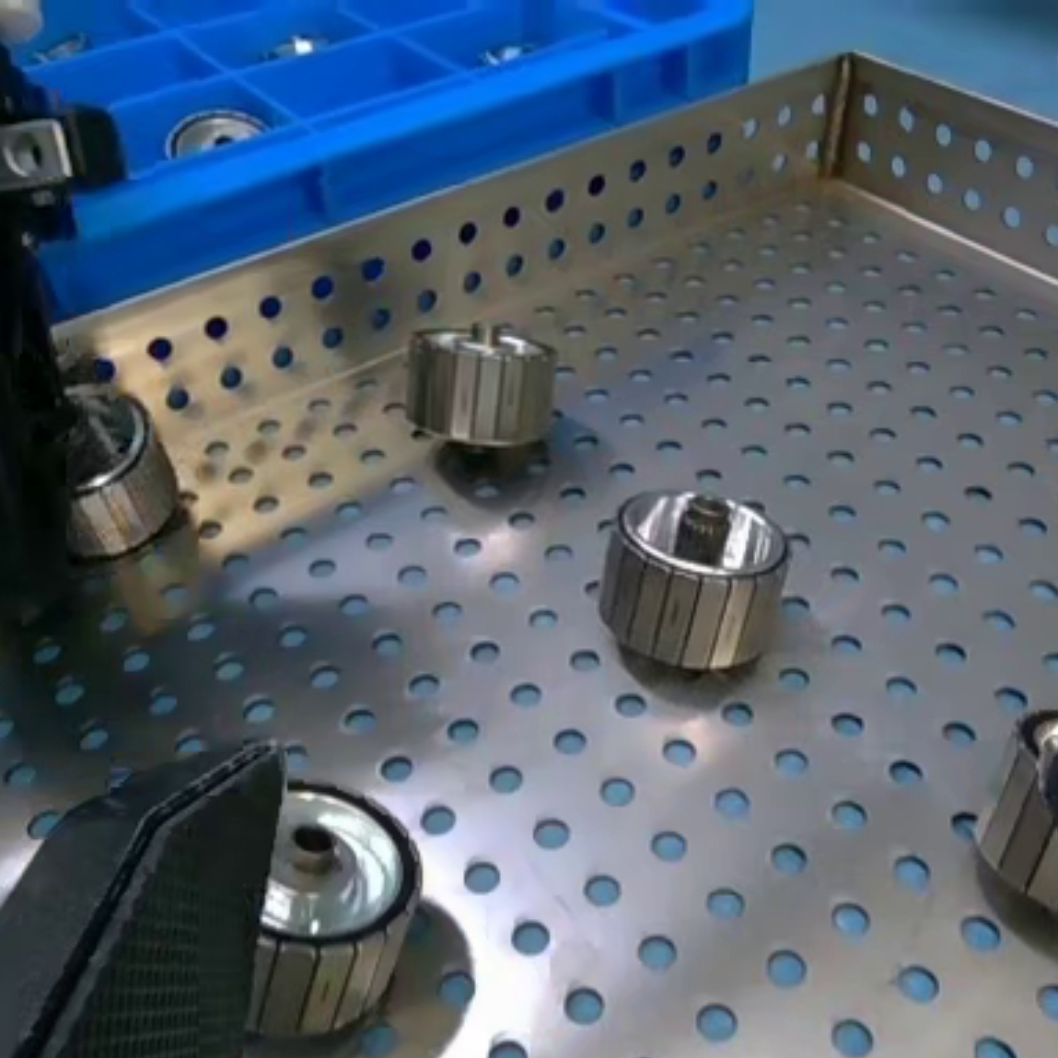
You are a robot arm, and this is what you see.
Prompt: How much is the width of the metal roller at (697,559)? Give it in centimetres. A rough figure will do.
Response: 3 centimetres

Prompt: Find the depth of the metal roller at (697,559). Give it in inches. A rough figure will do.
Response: The camera is 8 inches from the metal roller at (697,559).

